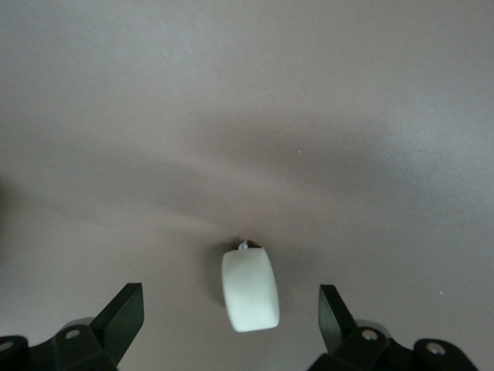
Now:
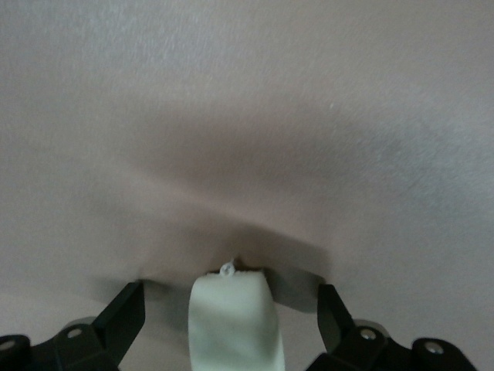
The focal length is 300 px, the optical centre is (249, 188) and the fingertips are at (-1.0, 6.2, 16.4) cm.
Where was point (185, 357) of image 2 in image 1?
[219, 306]
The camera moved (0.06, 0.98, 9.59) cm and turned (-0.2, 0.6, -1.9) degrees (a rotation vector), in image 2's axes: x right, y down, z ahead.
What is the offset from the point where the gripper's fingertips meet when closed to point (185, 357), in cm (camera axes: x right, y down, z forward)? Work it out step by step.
Match in image 1: (219, 306)
Lens distortion: small
Corrected for the turn = (219, 306) rotated by (0.2, -0.6, 1.9) degrees = (212, 304)
Disparity in y = 304 - 357 = -53 px
Pixels from centre = 304 - 188 = 116 px
Depth = (focal length * move down - pixels from centre * move ahead) / disparity = (300 * 0.98 - 116 * 9.59) / (-53) = (294 - 1112.44) / (-53) = -818.44 / (-53) = 15.4 cm
Right of the camera = (x - centre x) * depth / focal length = (185 - 249) * 15.4 / 300 = -3.3 cm
Down from the camera = (y - centre y) * depth / focal length = (357 - 188) * 15.4 / 300 = 8.7 cm
From the fingertips = (right, down, depth) - fingertips = (-3.3, 8.7, 15.4) - (-1.0, 6.2, 16.4) = (-2.3, 2.5, -1.0) cm
Is that point where the fingertips would close? no
